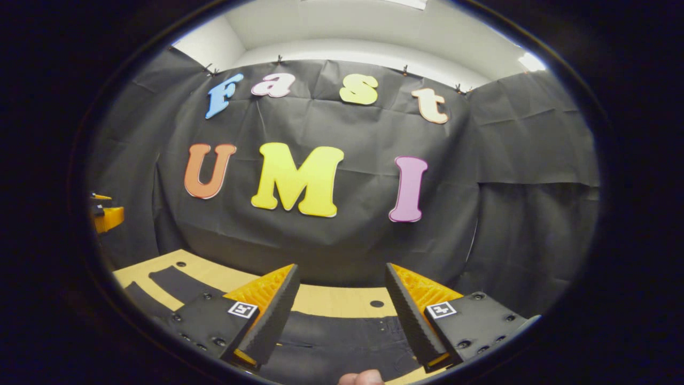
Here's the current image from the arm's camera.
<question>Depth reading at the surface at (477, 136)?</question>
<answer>Looks like 71.3 centimetres.</answer>
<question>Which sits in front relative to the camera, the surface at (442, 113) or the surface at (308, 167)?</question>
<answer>The surface at (308, 167) is closer.</answer>
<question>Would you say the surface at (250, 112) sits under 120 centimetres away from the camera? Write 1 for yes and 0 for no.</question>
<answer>1</answer>
